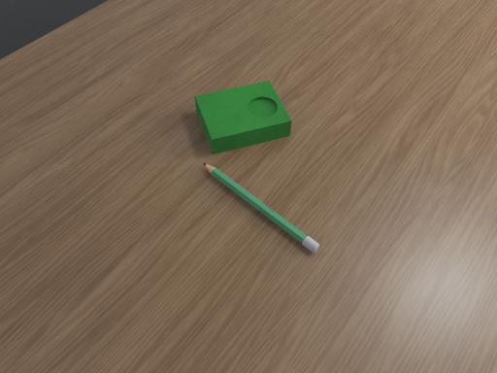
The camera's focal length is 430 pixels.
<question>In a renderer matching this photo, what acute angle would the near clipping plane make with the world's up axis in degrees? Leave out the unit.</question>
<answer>53</answer>
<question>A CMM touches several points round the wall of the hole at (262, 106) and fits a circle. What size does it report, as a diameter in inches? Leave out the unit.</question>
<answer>1.2</answer>
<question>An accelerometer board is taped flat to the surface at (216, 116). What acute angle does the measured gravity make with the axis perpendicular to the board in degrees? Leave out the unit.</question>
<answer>0</answer>
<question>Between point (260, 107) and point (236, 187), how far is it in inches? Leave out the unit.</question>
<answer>3.8</answer>
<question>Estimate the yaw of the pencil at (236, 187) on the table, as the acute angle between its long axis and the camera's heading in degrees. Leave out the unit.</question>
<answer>49</answer>
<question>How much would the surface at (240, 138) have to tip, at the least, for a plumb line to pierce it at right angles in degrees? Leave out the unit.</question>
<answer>89</answer>
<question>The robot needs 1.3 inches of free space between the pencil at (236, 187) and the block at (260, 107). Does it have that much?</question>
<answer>Nope.</answer>
